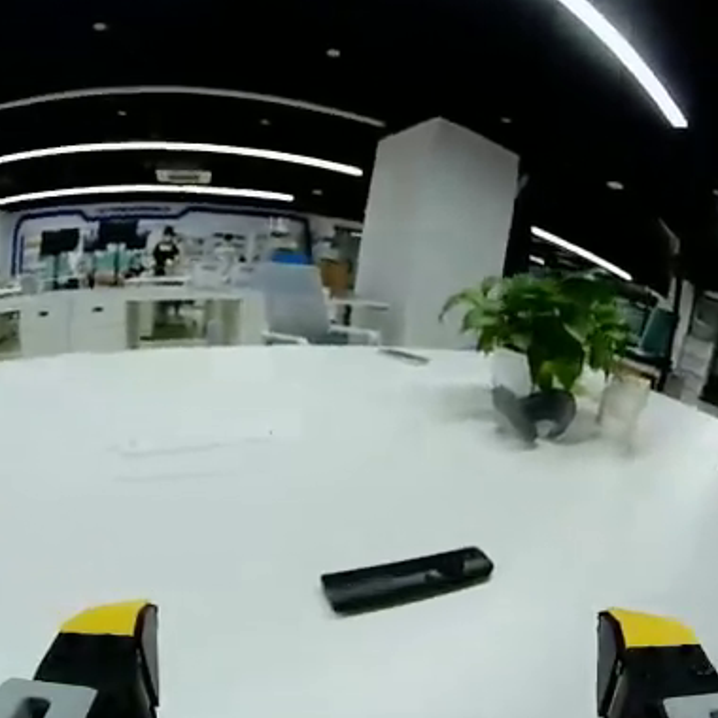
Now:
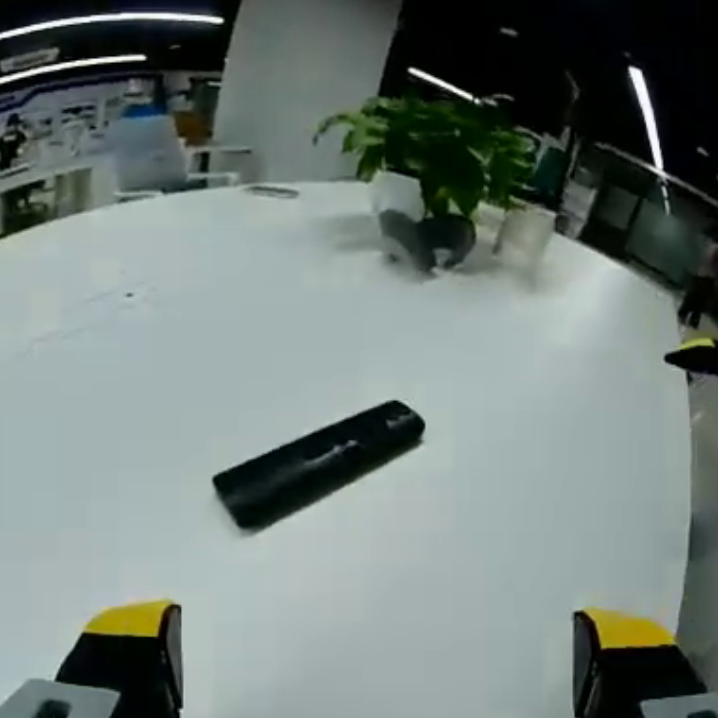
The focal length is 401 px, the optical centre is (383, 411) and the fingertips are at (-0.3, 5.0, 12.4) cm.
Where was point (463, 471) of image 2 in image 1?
[525, 605]
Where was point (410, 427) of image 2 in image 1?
[482, 568]
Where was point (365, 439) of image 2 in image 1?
[445, 570]
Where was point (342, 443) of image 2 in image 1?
[426, 570]
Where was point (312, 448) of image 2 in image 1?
[401, 570]
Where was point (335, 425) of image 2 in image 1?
[422, 558]
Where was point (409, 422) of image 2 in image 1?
[481, 564]
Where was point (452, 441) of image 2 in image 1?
[519, 581]
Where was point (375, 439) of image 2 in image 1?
[452, 571]
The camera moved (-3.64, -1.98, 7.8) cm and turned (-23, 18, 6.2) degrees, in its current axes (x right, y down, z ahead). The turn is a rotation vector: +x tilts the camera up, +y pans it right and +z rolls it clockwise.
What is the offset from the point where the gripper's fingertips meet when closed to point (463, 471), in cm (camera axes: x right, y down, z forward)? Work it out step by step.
Match in image 1: (525, 605)
Lens distortion: too large to triangulate
Estimated depth ≈ 28.2 cm
Right of the camera ≈ 5.8 cm
Down from the camera ≈ 4.3 cm
Offset = (right, down, depth) - fingertips = (5.8, 4.3, 28.2) - (-0.3, 5.0, 12.4) = (6.1, -0.7, 15.8) cm
Between the fingers? no
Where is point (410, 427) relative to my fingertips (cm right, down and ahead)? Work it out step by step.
Match in image 1: (482, 568)
Lens distortion: too large to triangulate
Estimated depth ≈ 28.6 cm
Right of the camera = (x - centre x) * depth / focal length = (410 - 383) * 28.6 / 401 = 1.9 cm
Down from the camera = (y - centre y) * depth / focal length = (427 - 411) * 28.6 / 401 = 1.1 cm
Offset = (right, down, depth) - fingertips = (1.9, 1.1, 28.6) - (-0.3, 5.0, 12.4) = (2.2, -3.9, 16.2) cm
Between the fingers? no
